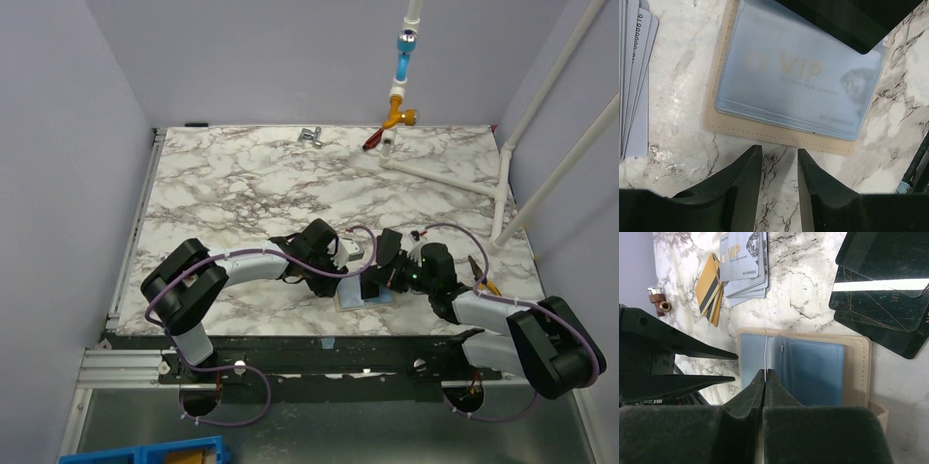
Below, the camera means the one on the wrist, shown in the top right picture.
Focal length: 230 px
Let me check the distance from the tan card holder at (x=774, y=136) to the pale grey-blue VIP card at (x=797, y=81). In mm, please. No need to be exact. -> 38
How far back from the lens is pixel (x=729, y=65)? In mm, please. No need to be exact. -> 135
Tell me the distance from the viewpoint to the tan card holder at (x=774, y=136). In mm, please. No need to be exact. -> 151
Let me know whether the pale grey-blue VIP card at (x=797, y=81) is farther from the camera than 240 mm. -> No.
distance from camera to pixel (x=774, y=100)? In mm, please. No need to be exact. -> 141
Camera distance of pixel (x=796, y=87)? In mm, please. No need to be exact. -> 140
